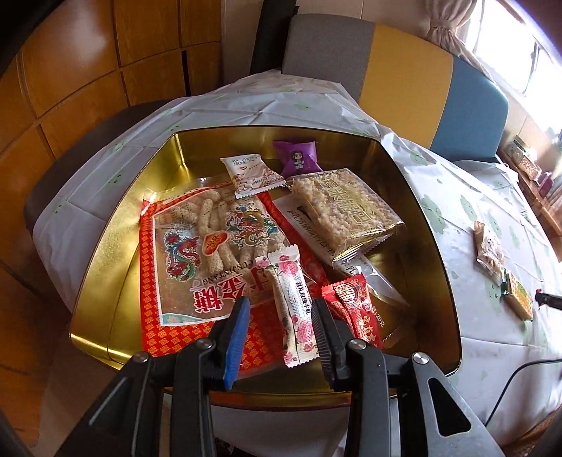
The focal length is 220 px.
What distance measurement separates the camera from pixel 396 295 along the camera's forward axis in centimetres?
15.4

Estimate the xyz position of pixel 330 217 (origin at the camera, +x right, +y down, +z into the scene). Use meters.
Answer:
(0.043, -0.024, 0.175)

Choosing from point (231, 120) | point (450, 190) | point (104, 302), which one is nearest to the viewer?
point (104, 302)

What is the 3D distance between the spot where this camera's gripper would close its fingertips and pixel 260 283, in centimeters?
3.0

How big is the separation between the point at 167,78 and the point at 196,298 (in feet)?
3.596

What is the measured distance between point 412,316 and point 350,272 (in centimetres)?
6.7

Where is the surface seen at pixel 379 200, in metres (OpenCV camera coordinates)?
(0.099, -0.044, 0.193)

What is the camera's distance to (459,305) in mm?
167

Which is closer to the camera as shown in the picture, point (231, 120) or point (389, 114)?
point (231, 120)

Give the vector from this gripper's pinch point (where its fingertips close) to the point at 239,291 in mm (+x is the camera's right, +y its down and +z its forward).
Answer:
(-29, -1, 24)

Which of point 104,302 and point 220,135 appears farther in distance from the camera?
point 220,135

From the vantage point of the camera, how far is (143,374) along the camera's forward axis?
0.055 meters

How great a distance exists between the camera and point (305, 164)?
235 mm

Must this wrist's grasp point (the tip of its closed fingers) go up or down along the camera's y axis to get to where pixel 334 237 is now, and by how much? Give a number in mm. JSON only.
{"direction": "up", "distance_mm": 41}

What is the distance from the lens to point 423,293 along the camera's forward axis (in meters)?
0.150

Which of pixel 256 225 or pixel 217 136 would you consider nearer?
pixel 256 225

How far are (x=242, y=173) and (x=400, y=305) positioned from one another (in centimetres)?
19.3

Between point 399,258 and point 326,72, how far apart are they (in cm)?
91.7

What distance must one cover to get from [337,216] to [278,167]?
0.425 ft

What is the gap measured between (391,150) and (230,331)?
37.9 centimetres

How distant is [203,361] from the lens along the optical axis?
6.7 centimetres

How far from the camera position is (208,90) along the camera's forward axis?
39.25 inches

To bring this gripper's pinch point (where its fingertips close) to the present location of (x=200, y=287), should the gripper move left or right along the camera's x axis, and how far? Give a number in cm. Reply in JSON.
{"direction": "left", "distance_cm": 6.0}

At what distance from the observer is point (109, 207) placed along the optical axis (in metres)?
0.229

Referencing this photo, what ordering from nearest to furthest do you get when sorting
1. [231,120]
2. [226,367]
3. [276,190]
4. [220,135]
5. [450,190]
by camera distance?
[226,367], [276,190], [220,135], [450,190], [231,120]

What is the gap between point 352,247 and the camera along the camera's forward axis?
0.527 ft

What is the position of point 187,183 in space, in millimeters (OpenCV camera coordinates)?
(-107, -73, 229)
